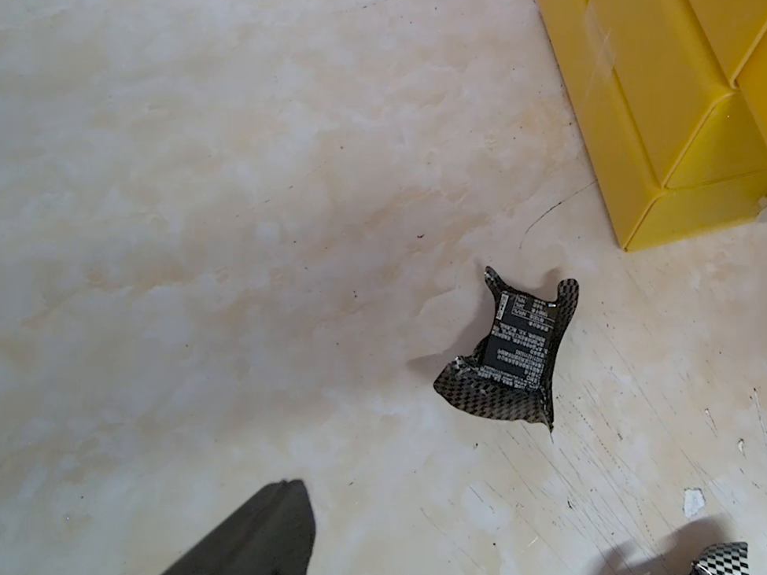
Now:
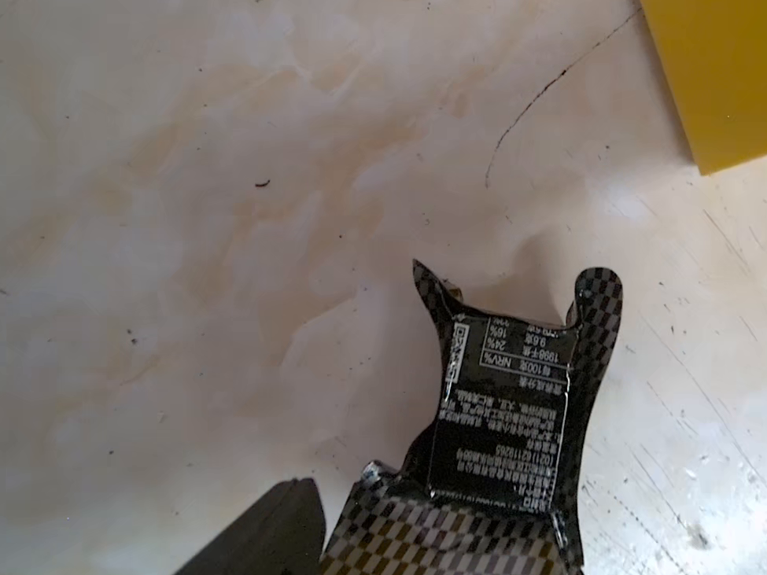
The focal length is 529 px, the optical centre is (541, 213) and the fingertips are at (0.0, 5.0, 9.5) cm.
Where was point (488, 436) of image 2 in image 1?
[513, 345]
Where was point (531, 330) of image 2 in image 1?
[536, 301]
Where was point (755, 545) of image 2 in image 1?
[649, 445]
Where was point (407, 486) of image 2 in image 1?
[474, 362]
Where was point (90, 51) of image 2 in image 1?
[358, 177]
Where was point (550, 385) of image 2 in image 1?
[542, 326]
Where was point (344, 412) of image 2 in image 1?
[445, 342]
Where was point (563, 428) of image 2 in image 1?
[547, 347]
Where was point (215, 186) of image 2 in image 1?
[400, 235]
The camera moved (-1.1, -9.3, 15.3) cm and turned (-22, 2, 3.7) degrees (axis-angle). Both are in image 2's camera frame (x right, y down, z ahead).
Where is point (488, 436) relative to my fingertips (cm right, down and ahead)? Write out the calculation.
Match in image 1: (513, 345)
Lens distortion: small
With the camera's turn undone = (513, 345) rotated by (22, -2, -3.7) degrees = (497, 141)
Shift in y = 141 − 436 = -295 px
Pixels from centre = 141 − 213 = -72 px
Depth = (focal length × move down − pixels from centre × move ahead) / shift = (529 × (-9.3) − (-72) × 15.3) / (-295) = (-4919.7 − (-1101.6)) / (-295) = -3818.1 / (-295) = 12.9 cm
Right of the camera ≈ -1.3 cm
Down from the camera ≈ 5.1 cm
Offset = (right, down, depth) − fingertips = (-1.3, 5.1, 12.9) − (0.0, 5.0, 9.5) = (-1.3, 0.1, 3.4) cm
Between the fingers? no
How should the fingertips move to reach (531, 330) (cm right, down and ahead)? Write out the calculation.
Match in image 1: (536, 301)
Lens distortion: small
With the camera's turn undone = (536, 301) rotated by (22, -2, -3.7) degrees = (516, 96)
Shift in y = 96 − 330 = -234 px
Pixels from centre = 96 − 213 = -117 px
Depth = (focal length × move down − pixels from centre × move ahead) / shift = (529 × (-9.3) − (-117) × 15.3) / (-234) = (-4919.7 − (-1790.1)) / (-234) = -3129.6 / (-234) = 13.4 cm
Right of the camera ≈ -0.2 cm
Down from the camera ≈ 2.8 cm
Offset = (right, down, depth) − fingertips = (-0.2, 2.8, 13.4) − (0.0, 5.0, 9.5) = (-0.2, -2.2, 3.9) cm
Between the fingers? no
